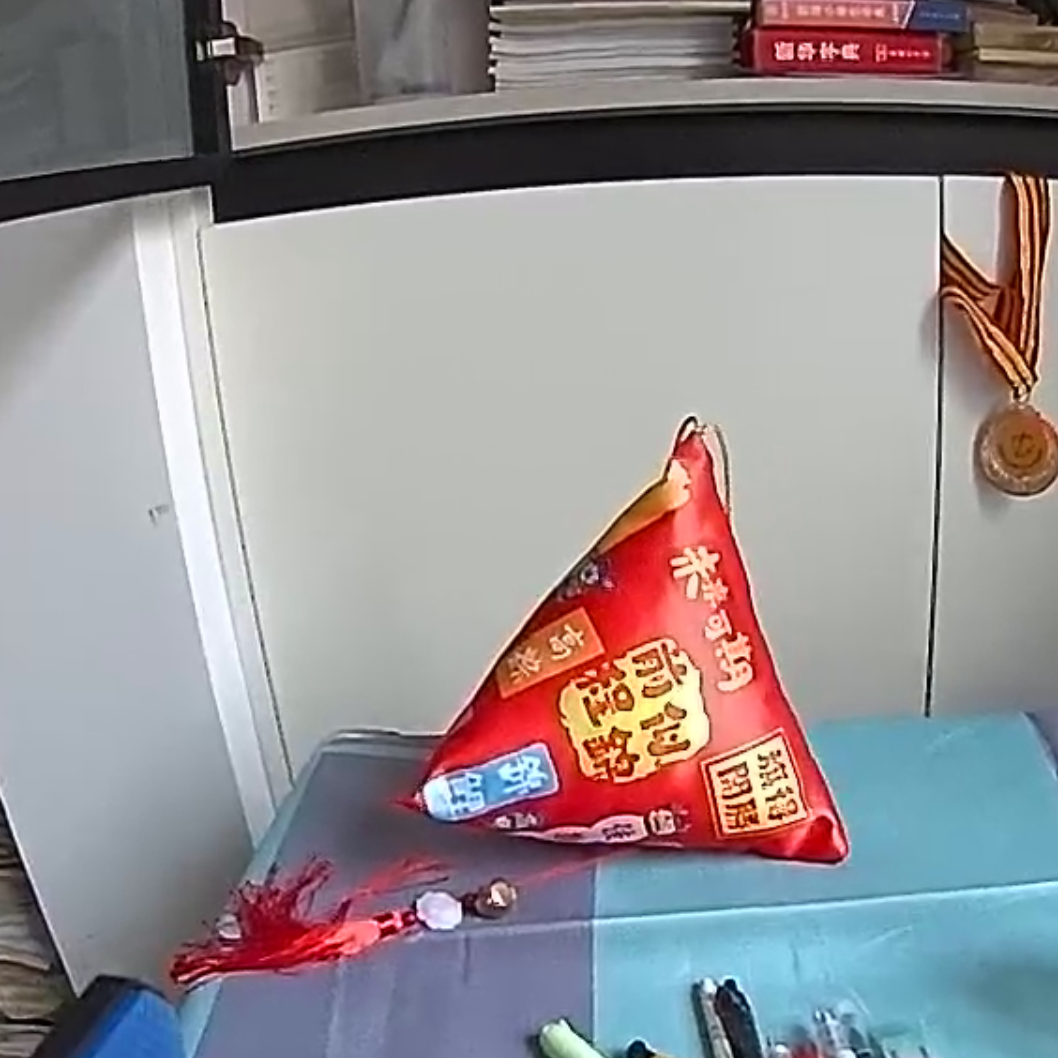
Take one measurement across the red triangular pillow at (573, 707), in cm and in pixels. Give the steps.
Physical size ≈ 15.9 cm
Edge pixels: (430, 758), (763, 642)
Apparent size = √((763 - 430)² + (758 - 642)²) = 353 px
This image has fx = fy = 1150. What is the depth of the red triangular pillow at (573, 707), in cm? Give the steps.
Depth = focal length · physical size / apparent size = 1150 · 15.9 / 353 = 51.8 cm
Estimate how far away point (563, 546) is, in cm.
83.6
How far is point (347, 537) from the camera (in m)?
0.83
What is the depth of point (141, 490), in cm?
74.0
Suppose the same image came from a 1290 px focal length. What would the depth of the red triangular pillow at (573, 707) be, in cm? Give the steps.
Depth = focal length · physical size / apparent size = 1290 · 15.9 / 353 = 58.1 cm
